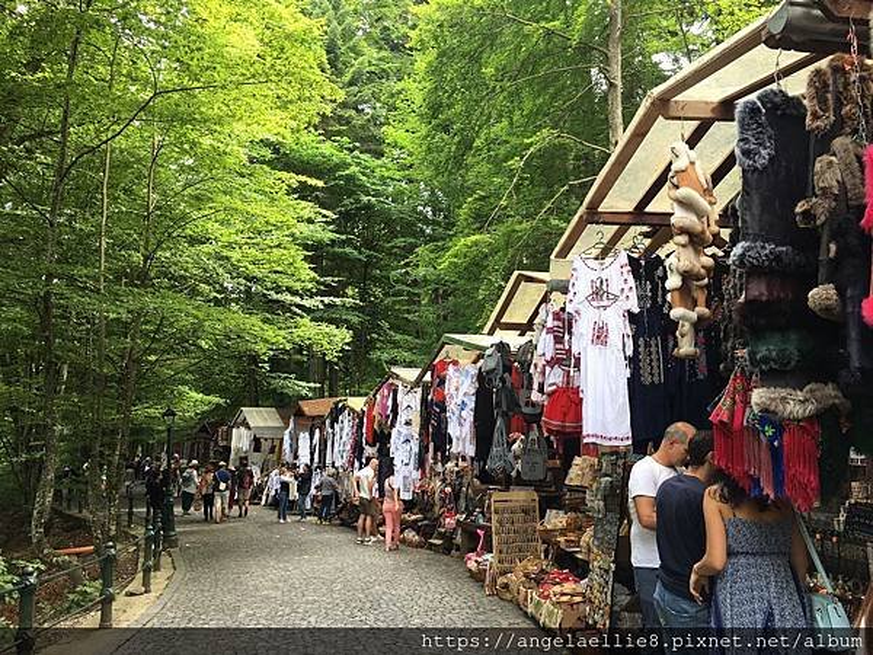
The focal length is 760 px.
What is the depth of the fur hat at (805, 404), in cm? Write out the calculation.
Endpoints: (750, 405), (845, 399)
Real span: about 37.8 cm
Apparent span = sqrt((845 - 750)^2 + (405 - 399)^2) = 95 px
Depth = focal length * real span / apparent span = 760 * 37.8 / 95 = 302.4 cm
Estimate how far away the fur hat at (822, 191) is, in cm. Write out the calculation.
Endpoints: (834, 156), (804, 227)
Real span: about 29.3 cm
Apparent span = sqrt((834 - 804)^2 + (227 - 156)^2) = 77 px
Depth = focal length * real span / apparent span = 760 * 29.3 / 77 = 289.2 cm
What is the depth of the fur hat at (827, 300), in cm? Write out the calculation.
Endpoints: (829, 283), (829, 320)
Real span: about 13.9 cm
Apparent span = 320 - 283 = 37 px
Depth = focal length * real span / apparent span = 760 * 13.9 / 37 = 285.5 cm
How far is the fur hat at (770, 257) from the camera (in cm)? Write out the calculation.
Endpoints: (729, 257), (810, 260)
Real span: about 32.8 cm
Apparent span = sqrt((810 - 729)^2 + (260 - 257)^2) = 81 px
Depth = focal length * real span / apparent span = 760 * 32.8 / 81 = 307.8 cm
